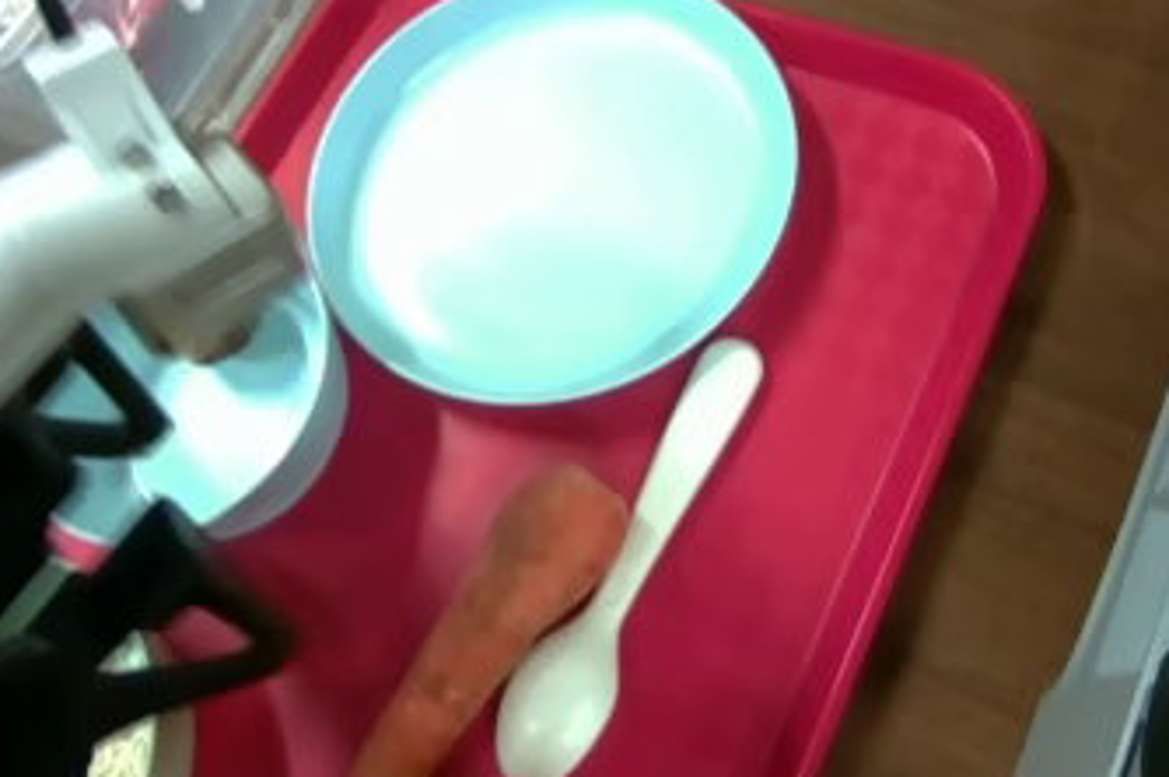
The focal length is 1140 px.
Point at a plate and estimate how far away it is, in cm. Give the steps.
Location: (554, 180)
Opposite edges: (309, 185), (792, 185)
Apparent size = 792 - 309 = 483 px
True size ≈ 18.3 cm
Depth = focal length · true size / apparent size = 1140 · 18.3 / 483 = 43.2 cm
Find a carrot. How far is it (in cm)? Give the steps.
Location: (561, 523)
Opposite edges: (355, 773), (603, 483)
Apparent size = √((603 - 355)² + (773 - 483)²) = 382 px
True size ≈ 11.6 cm
Depth = focal length · true size / apparent size = 1140 · 11.6 / 382 = 34.6 cm
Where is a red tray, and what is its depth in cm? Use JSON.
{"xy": [873, 313], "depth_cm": 38.9}
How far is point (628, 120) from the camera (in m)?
0.436
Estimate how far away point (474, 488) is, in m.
0.392
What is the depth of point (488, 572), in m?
0.343
